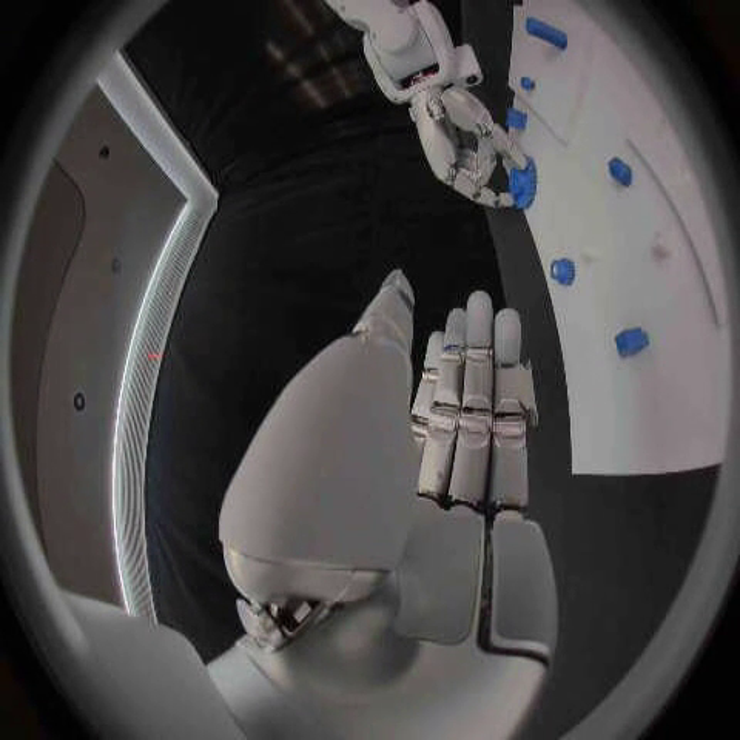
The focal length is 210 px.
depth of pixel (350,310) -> approx. 0.674 metres
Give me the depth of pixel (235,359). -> approx. 0.750 metres
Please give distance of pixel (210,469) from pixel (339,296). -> approx. 0.734 metres
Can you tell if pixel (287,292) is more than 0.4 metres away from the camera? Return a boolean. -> true
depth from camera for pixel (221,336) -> approx. 0.804 metres
